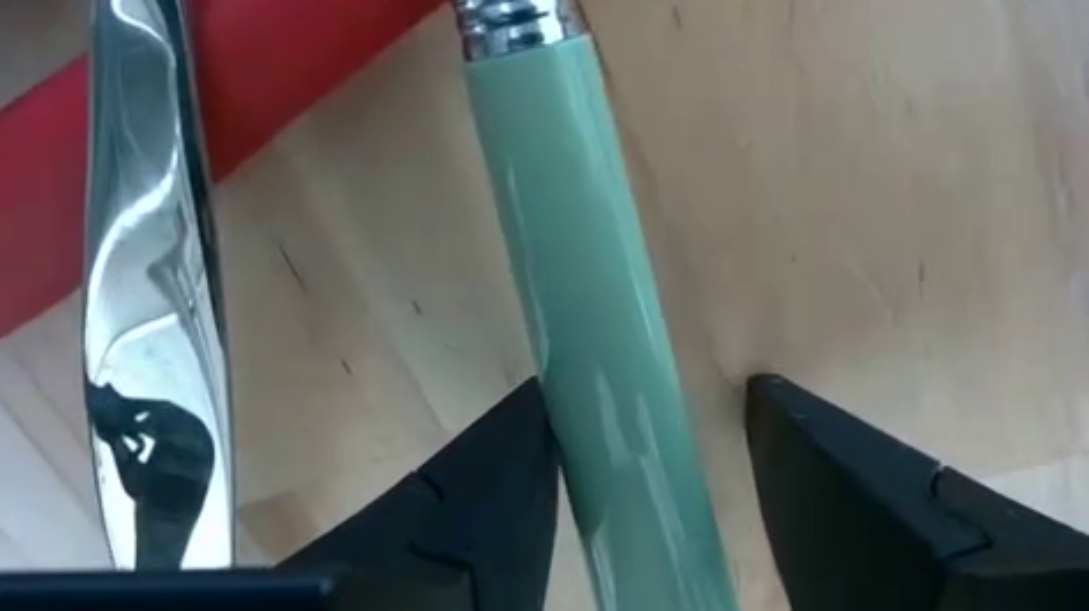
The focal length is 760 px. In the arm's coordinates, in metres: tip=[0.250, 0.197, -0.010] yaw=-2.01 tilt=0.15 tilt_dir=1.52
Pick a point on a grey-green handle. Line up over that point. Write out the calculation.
Grey-green handle: at (541, 102)
Going straight down, the gripper lands at: (673, 414)
Offset right in the picture ≈ -0.015 m
Offset up in the picture ≈ 0.047 m
Picture right, in the arm's axes = (cos(yaw), sin(yaw)) = (cos(-2.01), sin(-2.01)) = (-0.425, -0.905)
Picture up, in the arm's axes = (-sin(yaw), cos(yaw)) = (0.905, -0.425)
Move = offset right · picture right + offset up · picture up = -0.015 · (-0.425, -0.905) + 0.047 · (0.905, -0.425) = (0.049, -0.006) m
Target = tip + move = (0.250, 0.197) + (0.049, -0.006) = (0.299, 0.191) m
Length of the move = √(0.049² + (-0.006)²) = 0.049 m
Lined up before the move (within 0.02 m)? 0.049 ≥ 0.02, so no
